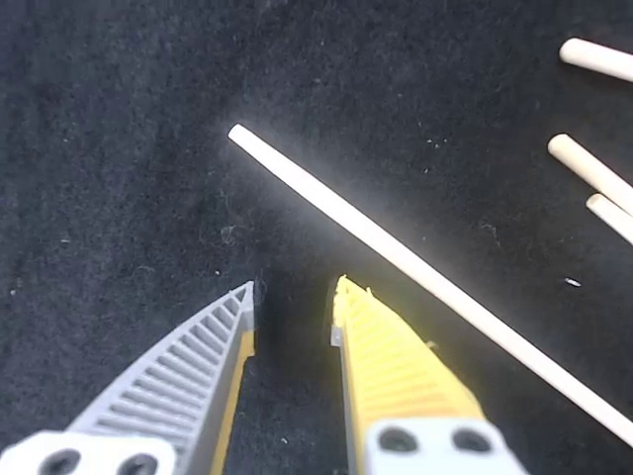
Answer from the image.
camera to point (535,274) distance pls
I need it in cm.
12.8

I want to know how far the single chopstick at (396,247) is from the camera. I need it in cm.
12.6

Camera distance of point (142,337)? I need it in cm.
12.7

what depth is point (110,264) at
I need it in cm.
12.5

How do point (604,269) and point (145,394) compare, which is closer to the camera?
point (145,394)

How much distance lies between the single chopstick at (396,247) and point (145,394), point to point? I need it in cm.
7.4

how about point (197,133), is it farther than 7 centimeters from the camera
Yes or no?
Yes

